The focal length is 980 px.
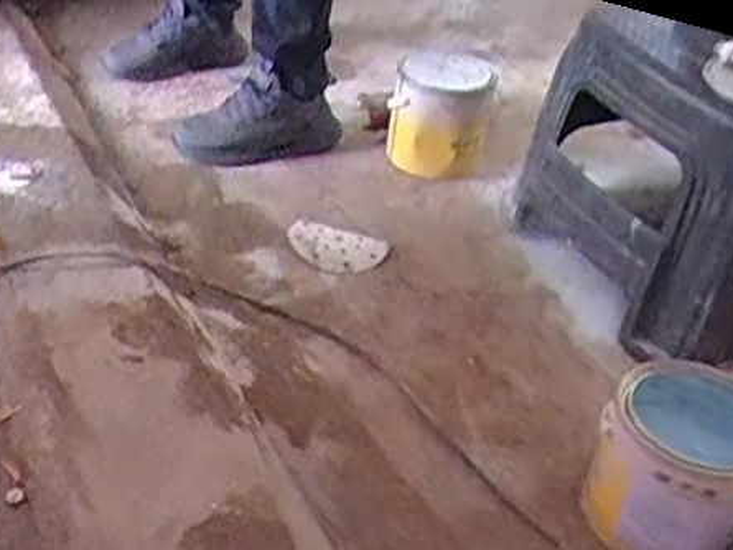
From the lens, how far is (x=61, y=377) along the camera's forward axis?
1.10m

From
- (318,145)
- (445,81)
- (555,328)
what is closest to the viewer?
(555,328)

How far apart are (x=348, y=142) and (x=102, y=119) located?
17.10 inches

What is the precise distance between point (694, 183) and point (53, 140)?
0.96 metres

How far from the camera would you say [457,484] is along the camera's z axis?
108.3 centimetres

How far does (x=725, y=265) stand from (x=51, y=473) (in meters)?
0.89

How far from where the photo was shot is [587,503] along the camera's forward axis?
103.6 centimetres

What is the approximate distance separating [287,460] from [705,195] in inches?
24.28

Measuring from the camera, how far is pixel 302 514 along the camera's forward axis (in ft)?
3.27

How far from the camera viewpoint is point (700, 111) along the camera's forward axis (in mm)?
1209

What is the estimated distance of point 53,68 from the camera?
1.85 metres

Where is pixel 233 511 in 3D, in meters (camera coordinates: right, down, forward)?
(-0.133, 0.236, 0.970)

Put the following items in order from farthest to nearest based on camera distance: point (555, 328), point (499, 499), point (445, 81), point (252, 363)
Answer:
1. point (445, 81)
2. point (555, 328)
3. point (252, 363)
4. point (499, 499)

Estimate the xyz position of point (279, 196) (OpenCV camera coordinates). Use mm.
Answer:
(-140, -126, 1565)

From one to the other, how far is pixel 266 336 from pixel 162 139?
0.55 meters

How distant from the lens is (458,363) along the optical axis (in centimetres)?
126.8

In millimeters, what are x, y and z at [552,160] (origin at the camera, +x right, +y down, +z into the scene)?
(273, -168, 1450)

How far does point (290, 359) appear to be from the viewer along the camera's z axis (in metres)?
1.21

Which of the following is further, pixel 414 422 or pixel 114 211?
pixel 114 211

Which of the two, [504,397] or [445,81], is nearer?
[504,397]

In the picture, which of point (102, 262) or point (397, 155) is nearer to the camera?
point (102, 262)

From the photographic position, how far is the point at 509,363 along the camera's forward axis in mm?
1269

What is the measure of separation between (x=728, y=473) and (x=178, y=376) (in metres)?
0.60
